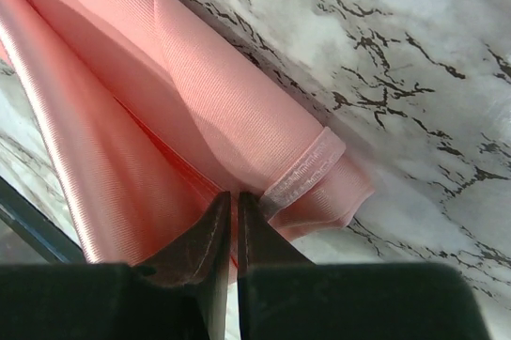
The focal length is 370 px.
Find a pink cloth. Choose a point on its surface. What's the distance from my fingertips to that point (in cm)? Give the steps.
Where the fingertips would meet: pixel (235, 201), depth ≈ 14.9 cm
Pink cloth: pixel (159, 119), depth ≈ 13.3 cm
Ahead = object depth - fingertip depth = 13.3 - 14.9 = -1.6 cm
Right of the fingertips ≈ -2.7 cm
Down from the fingertips ≈ -3.1 cm
Distance = √(ahead² + right² + down²) = √((-1.6)² + (-2.7)² + (-3.1)²) = 4.4 cm
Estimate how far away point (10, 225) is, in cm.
44.9
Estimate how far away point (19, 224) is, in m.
0.42
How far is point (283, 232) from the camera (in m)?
0.14
